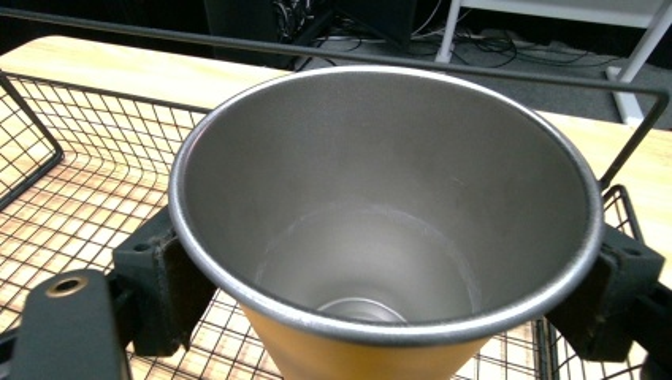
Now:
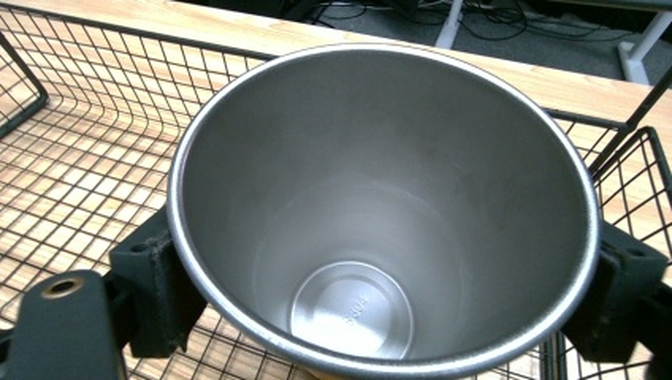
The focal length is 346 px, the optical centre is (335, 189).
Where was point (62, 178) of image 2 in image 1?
[76, 233]
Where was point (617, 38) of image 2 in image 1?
[604, 63]
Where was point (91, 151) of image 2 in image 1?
[103, 206]
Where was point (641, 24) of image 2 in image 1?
[626, 49]
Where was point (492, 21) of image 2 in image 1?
[482, 50]
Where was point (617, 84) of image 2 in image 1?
[600, 125]
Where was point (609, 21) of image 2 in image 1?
[595, 47]
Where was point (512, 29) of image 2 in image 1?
[503, 57]
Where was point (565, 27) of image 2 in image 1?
[553, 54]
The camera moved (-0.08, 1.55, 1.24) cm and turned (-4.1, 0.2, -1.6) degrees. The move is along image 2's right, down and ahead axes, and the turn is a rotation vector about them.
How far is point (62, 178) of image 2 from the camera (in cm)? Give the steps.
Same point in image 1: (76, 233)
Lens distortion: small
With the camera's turn undone = (76, 233) rotated by (4.1, -0.2, 1.6) degrees = (75, 201)
Parallax in y = 201 - 178 = 23 px
Pixels from centre = 201 - 189 = 12 px
Depth = (focal length * move down - pixels from centre * move ahead) / parallax = (346 * 1.55 - 12 * 1.24) / 23 = (536.3 - 14.88) / 23 = 521.42 / 23 = 22.7 cm
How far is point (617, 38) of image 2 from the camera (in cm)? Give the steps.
Same point in image 1: (604, 63)
Lens distortion: small
With the camera's turn undone = (604, 63) rotated by (4.1, -0.2, 1.6) degrees = (614, 42)
Parallax in y = 42 - 38 = 4 px, too small to triangulate
Depth: about 150.4 cm
